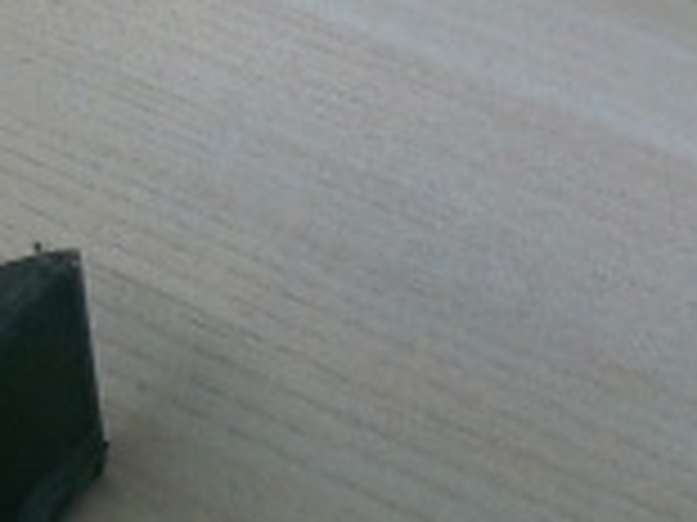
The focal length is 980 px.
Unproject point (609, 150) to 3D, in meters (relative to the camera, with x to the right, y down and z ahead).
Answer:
(0.031, -0.013, 0.114)

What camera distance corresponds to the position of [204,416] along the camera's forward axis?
0.10 m

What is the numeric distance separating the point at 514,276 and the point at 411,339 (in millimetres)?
14

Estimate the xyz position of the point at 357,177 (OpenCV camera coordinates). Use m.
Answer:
(0.001, -0.010, 0.116)

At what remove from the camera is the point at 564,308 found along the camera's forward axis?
4.18 inches

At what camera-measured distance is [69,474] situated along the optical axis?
3.37 inches

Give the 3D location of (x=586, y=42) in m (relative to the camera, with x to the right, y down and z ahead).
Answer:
(0.031, -0.028, 0.121)

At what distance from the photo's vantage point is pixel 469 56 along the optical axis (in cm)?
12.2

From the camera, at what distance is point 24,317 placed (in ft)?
0.25

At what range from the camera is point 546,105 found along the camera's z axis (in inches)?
4.64

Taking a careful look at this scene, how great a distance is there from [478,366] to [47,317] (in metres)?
0.04

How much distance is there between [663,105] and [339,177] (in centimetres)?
4.1

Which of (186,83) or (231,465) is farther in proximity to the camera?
(186,83)

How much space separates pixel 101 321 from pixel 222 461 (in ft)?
0.07

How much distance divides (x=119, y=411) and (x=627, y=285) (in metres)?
0.06

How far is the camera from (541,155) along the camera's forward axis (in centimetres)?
11.5

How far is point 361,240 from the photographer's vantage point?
11.2cm

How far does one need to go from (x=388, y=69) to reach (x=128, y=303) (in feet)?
0.14

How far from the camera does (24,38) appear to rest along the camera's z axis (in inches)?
5.09

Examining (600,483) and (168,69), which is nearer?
(600,483)
